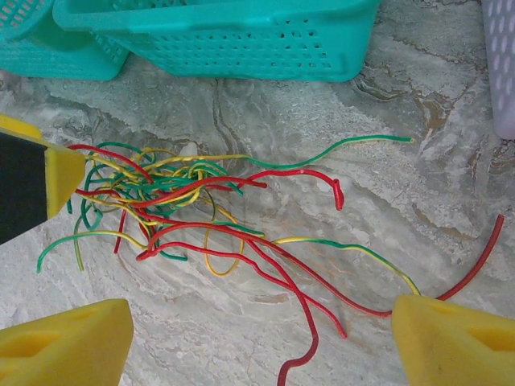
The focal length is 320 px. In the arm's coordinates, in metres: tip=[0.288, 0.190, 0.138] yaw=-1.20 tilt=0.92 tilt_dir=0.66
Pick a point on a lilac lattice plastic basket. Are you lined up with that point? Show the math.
Lilac lattice plastic basket: at (503, 60)
Spot straight below the gripper: (328, 322)
Error right in the picture ~ 0.123 m
Error up in the picture ~ 0.139 m
Picture right, in the arm's axes = (cos(yaw), sin(yaw)) = (cos(-1.20), sin(-1.20)) = (0.362, -0.932)
Picture up, in the arm's axes = (-sin(yaw), cos(yaw)) = (0.932, 0.362)
Move = error right * picture right + error up * picture up = 0.123 * (0.362, -0.932) + 0.139 * (0.932, 0.362) = (0.174, -0.064) m
Goal = tip + move = (0.288, 0.190) + (0.174, -0.064) = (0.462, 0.126) m
Distance to move = sqrt(0.174**2 + (-0.064)**2) = 0.185 m
Lined up (within 0.02 m)? 0.185 >= 0.02, so no
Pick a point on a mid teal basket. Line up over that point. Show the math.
Mid teal basket: at (265, 39)
Spot straight below the gripper: (328, 322)
Error right in the picture ~ -0.012 m
Error up in the picture ~ 0.174 m
Picture right, in the arm's axes = (cos(yaw), sin(yaw)) = (cos(-1.20), sin(-1.20)) = (0.362, -0.932)
Picture up, in the arm's axes = (-sin(yaw), cos(yaw)) = (0.932, 0.362)
Move = error right * picture right + error up * picture up = -0.012 * (0.362, -0.932) + 0.174 * (0.932, 0.362) = (0.158, 0.074) m
Goal = tip + move = (0.288, 0.190) + (0.158, 0.074) = (0.446, 0.264) m
Distance to move = sqrt(0.158**2 + 0.074**2) = 0.174 m
Already lined up (within 0.02 m)? 0.174 >= 0.02, so no
